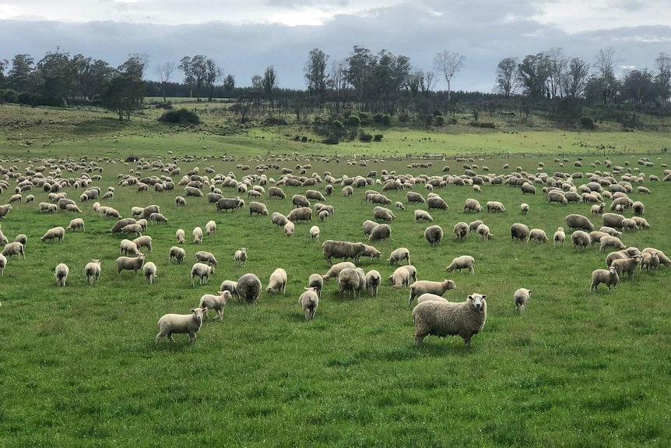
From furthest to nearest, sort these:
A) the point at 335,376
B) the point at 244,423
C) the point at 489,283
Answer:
the point at 489,283, the point at 335,376, the point at 244,423

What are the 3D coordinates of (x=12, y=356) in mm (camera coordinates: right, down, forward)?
(-6491, 2656, 11406)

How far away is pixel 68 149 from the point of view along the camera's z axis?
7256 cm

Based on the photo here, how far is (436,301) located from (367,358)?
1.99 metres

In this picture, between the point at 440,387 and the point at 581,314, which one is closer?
the point at 440,387

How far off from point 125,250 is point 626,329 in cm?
1666

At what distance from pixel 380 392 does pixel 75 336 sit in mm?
7261

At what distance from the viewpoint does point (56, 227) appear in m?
25.5

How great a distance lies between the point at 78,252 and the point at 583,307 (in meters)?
17.8

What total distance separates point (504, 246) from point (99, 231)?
59.3 ft

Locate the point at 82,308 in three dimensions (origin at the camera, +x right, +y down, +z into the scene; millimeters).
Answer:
(-6676, 2215, 14977)

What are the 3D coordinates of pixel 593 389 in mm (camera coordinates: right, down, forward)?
(4239, 2723, 9336)

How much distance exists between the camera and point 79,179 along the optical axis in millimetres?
45094

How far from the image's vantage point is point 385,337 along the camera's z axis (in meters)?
12.3

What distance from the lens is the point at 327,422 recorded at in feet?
27.9

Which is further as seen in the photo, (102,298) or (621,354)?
(102,298)

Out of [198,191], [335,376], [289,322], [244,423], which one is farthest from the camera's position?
[198,191]

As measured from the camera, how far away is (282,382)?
10031mm

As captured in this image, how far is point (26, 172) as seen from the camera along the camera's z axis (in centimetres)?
4947

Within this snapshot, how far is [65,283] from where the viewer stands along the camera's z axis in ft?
57.4

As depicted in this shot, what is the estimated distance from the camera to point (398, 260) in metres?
19.9

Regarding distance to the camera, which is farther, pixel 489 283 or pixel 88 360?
pixel 489 283

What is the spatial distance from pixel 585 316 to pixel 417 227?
13.6 m
